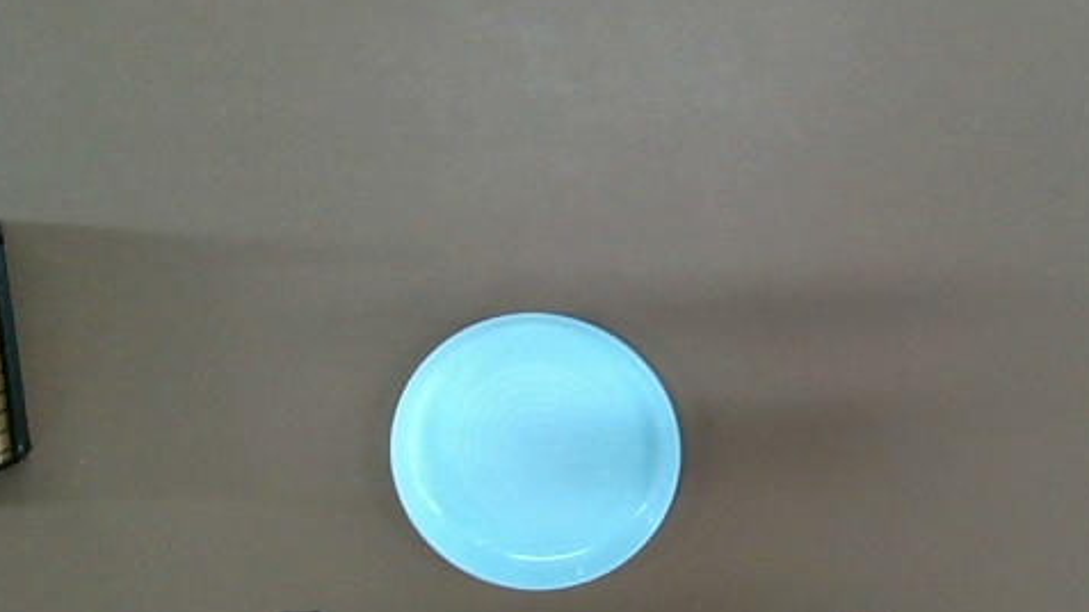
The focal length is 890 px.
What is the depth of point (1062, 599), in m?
0.61
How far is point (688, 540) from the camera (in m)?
0.60
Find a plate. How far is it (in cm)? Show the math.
Location: (537, 437)
Opposite edges: (391, 451), (679, 451)
Apparent span = 679 - 391 = 288 px
Physical span ≈ 18.7 cm
Distance from the camera = focal length · physical span / apparent span = 890 · 18.7 / 288 = 57.8 cm
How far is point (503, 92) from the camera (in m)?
0.55
